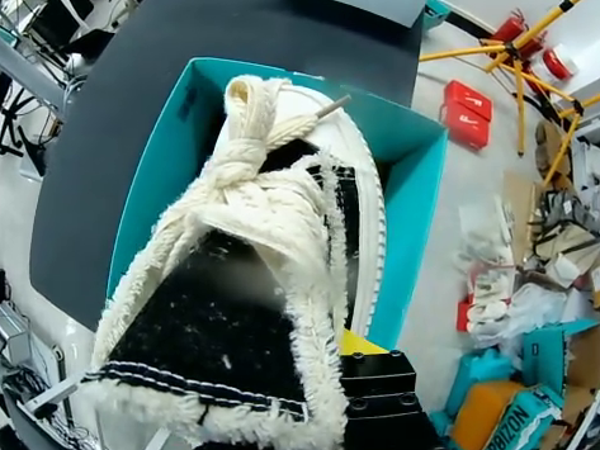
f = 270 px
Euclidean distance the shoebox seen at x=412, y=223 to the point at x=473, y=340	47.4 inches
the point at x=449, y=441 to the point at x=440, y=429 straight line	4.1 inches
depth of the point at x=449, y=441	33.2 inches
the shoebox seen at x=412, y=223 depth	10.1 inches
